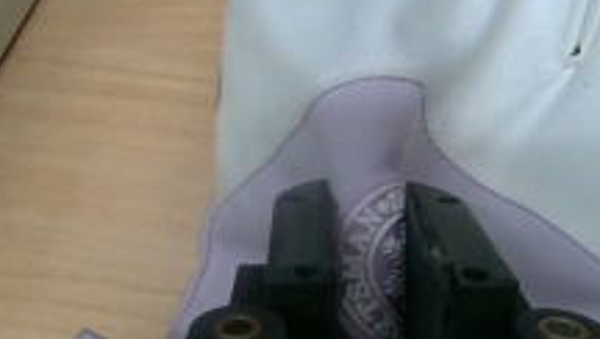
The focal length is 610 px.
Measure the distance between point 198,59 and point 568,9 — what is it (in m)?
0.142

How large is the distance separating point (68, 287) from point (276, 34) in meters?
0.120

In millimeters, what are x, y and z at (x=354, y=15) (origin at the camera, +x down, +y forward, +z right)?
(-33, 131, 12)

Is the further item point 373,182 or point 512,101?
point 512,101

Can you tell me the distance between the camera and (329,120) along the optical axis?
108mm

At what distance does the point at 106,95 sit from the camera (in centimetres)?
24.0

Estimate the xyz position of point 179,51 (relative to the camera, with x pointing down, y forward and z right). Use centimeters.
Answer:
(-4.7, 24.5, -4.8)

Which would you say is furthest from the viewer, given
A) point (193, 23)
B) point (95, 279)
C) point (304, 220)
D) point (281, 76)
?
point (193, 23)

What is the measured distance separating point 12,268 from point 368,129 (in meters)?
0.153

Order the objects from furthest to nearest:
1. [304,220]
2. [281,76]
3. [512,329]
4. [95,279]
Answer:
[95,279]
[281,76]
[304,220]
[512,329]

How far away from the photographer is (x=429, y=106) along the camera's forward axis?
118 mm

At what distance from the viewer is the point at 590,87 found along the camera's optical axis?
128mm

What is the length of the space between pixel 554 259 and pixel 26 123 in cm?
20.9

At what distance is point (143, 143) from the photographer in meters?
0.223

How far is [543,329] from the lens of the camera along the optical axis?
0.069 m

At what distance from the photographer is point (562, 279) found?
98 millimetres

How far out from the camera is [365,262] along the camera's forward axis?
9.4 centimetres

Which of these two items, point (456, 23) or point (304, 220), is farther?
point (456, 23)

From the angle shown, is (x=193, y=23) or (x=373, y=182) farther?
(x=193, y=23)

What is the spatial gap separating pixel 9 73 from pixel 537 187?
0.745ft

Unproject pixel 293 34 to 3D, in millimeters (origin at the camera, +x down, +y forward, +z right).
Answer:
(-27, 126, -1)

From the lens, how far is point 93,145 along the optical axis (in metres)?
0.228

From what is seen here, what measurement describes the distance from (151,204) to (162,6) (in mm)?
98
